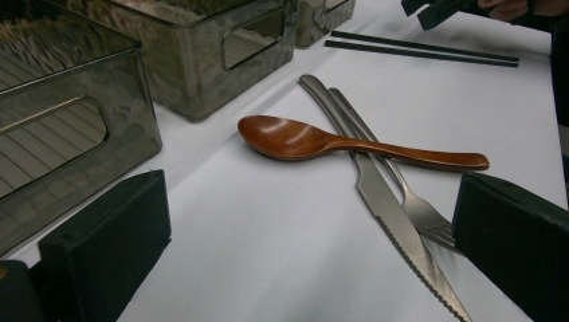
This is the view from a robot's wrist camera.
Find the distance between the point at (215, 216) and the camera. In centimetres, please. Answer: Approximately 17.6 centimetres.
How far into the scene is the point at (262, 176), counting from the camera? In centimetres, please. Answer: Approximately 20.2 centimetres.
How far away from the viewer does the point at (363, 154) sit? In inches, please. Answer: Approximately 8.6 inches.
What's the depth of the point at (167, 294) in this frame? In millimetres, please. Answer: Approximately 144 millimetres.
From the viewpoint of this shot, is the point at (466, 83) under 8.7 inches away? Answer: No.
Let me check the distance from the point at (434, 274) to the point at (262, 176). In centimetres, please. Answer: Approximately 11.9 centimetres.
